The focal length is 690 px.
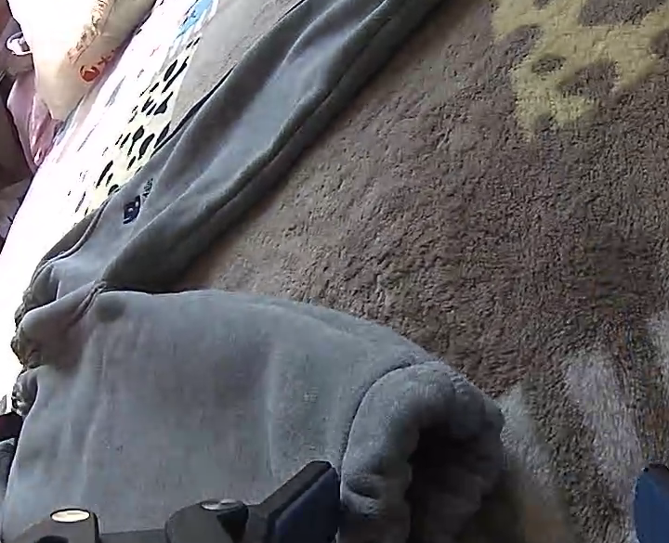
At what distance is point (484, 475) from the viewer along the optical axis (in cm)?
15.0

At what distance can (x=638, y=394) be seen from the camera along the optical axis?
14.4cm

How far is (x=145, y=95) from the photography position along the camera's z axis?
75.1 centimetres

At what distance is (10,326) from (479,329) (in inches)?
27.48

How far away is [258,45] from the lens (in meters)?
0.44

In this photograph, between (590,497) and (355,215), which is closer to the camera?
(590,497)

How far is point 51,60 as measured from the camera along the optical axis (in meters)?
1.29

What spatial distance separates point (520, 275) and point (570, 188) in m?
0.03

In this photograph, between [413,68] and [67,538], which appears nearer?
[67,538]

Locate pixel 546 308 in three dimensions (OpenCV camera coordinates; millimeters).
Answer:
(55, 10, 175)

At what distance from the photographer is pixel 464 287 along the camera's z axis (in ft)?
0.67

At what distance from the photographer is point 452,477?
5.59 inches

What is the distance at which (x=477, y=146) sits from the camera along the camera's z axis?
23.0 cm

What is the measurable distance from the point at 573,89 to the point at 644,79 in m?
0.03

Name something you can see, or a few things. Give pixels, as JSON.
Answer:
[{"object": "sweatpants", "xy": [274, 106]}]

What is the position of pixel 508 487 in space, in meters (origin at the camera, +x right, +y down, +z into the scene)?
(0.041, 0.053, 0.159)

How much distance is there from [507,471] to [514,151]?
104 millimetres

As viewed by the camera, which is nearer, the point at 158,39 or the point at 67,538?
the point at 67,538
